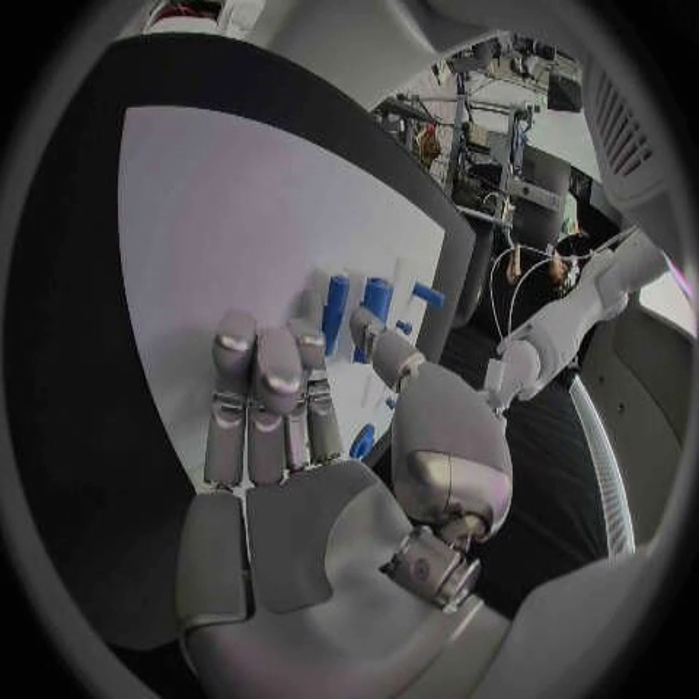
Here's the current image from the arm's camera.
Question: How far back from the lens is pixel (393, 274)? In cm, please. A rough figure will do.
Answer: 21 centimeters

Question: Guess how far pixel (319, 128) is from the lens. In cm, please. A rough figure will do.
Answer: 9 centimeters

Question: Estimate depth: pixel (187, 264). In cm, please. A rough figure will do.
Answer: 7 centimeters

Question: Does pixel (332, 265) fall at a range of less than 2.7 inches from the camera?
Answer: nope

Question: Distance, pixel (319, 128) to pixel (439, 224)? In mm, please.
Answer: 246 millimeters

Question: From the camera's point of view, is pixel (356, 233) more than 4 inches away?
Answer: yep

